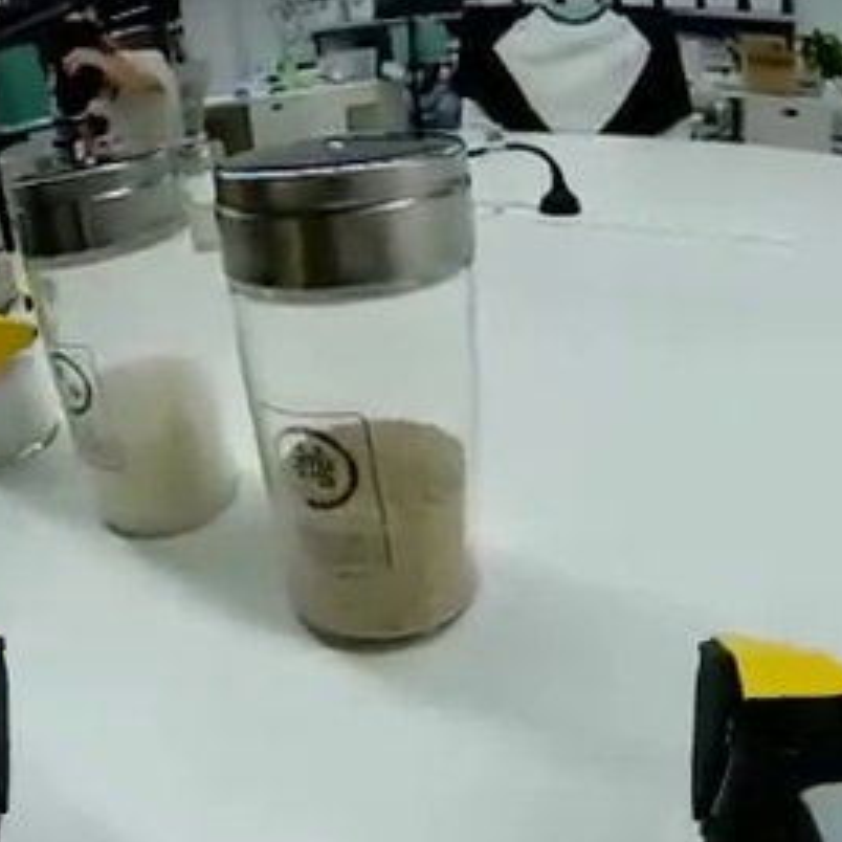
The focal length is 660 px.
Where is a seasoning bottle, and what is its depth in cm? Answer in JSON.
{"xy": [347, 237], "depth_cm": 11.7}
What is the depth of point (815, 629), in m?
0.136
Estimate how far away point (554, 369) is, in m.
0.292
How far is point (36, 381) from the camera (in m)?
0.261
